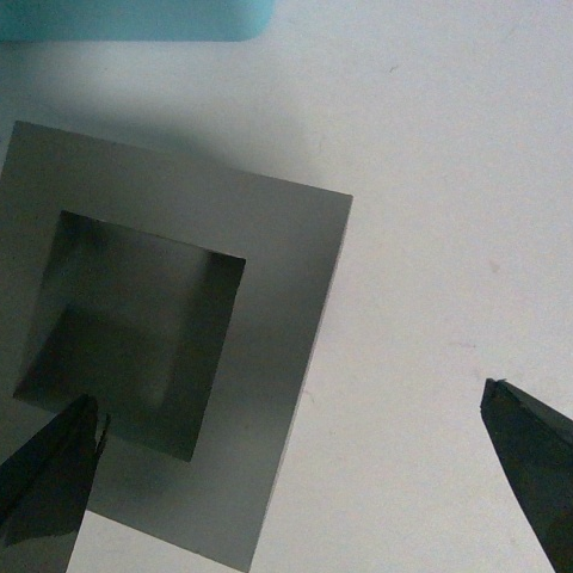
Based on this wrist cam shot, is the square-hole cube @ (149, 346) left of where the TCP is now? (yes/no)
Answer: Yes
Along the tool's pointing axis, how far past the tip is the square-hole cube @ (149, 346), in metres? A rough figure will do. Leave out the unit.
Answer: 0.03
